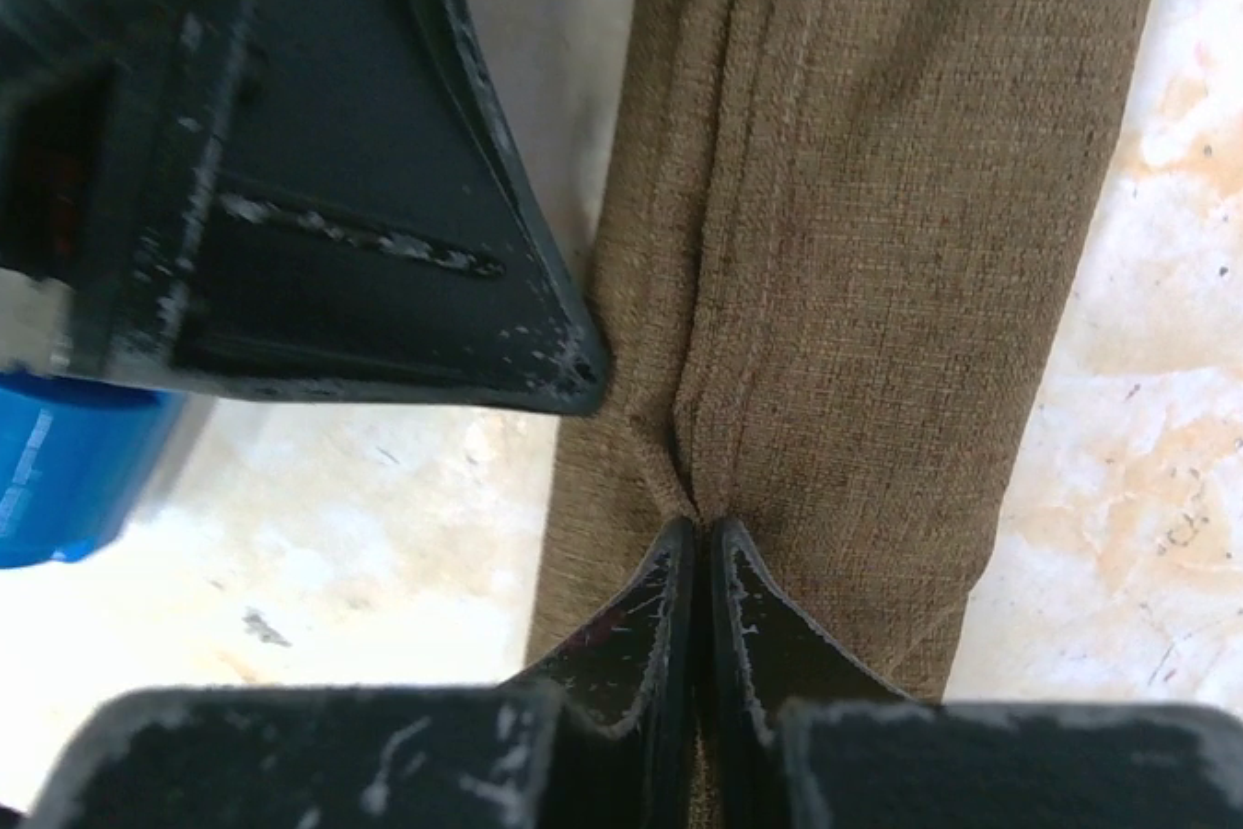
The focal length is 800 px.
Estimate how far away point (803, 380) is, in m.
0.154
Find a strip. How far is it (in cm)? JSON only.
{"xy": [868, 216], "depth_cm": 14.7}
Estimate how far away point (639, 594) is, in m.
0.103
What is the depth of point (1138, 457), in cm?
17.1
